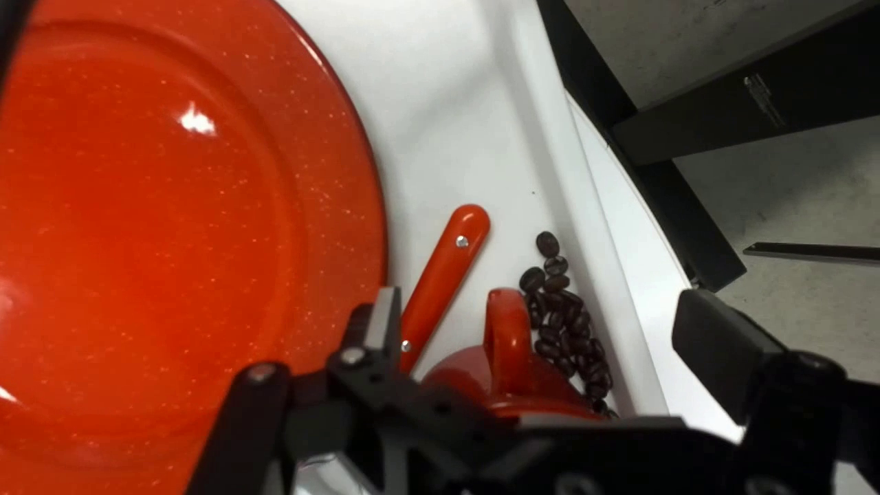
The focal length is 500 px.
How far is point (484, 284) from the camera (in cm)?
22.4
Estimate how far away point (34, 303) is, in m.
0.221
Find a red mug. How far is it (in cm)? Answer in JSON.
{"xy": [509, 372], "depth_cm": 15.1}
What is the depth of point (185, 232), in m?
0.219
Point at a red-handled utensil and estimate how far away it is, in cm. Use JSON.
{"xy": [443, 285], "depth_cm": 21.3}
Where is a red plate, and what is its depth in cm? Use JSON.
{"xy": [172, 207], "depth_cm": 21.8}
